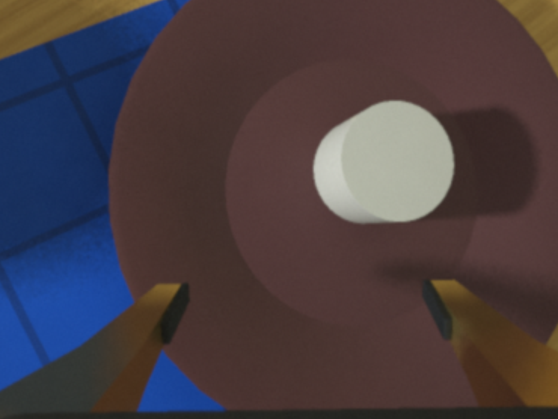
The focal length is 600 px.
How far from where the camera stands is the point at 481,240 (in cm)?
21.8

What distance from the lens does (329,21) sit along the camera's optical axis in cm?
20.4

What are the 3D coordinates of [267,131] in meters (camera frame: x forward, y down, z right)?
(0.204, -0.027, -0.004)

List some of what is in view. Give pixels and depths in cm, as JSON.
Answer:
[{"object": "plate", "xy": [264, 213], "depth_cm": 20.2}, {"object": "cap", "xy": [385, 165], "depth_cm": 18.0}]

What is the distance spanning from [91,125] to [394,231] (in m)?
0.11

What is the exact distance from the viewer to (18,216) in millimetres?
189

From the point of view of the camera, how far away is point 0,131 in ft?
0.62

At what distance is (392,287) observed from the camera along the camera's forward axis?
211mm

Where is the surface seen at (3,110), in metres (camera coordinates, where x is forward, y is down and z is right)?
(0.190, -0.031, -0.087)

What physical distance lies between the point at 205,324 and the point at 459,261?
0.10 metres

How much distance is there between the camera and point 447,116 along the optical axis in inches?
8.61

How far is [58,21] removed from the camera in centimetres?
19.6

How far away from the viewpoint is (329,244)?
0.678 ft
